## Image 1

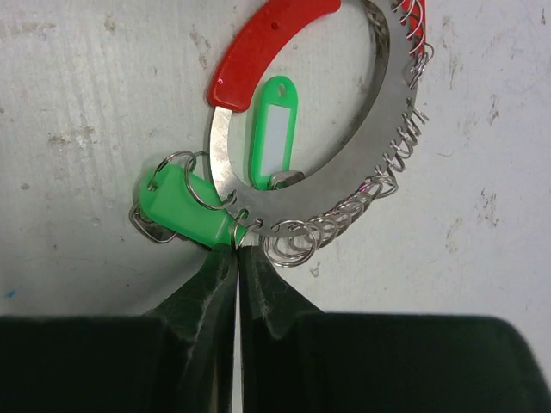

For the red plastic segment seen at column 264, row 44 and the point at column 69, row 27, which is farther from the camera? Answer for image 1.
red plastic segment seen at column 264, row 44

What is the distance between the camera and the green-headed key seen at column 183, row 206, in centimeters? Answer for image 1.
13.7

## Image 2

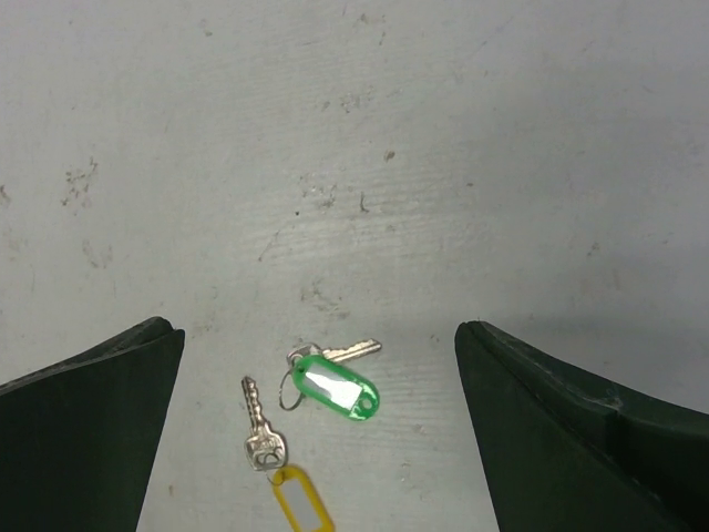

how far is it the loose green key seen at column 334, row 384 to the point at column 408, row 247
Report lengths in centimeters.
8.2

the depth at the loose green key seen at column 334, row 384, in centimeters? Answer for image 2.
25.5

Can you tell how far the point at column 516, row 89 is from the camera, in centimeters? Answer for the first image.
28.7

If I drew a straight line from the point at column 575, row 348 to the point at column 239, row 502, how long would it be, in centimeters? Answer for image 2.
20.2

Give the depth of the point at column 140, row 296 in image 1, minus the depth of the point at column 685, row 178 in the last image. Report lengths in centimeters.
-8.2

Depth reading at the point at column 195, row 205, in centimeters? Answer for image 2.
27.8

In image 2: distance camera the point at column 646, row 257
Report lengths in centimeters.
22.2

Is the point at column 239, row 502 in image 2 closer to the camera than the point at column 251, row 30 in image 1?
No.

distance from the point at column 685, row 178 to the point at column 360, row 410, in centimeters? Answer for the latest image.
18.6

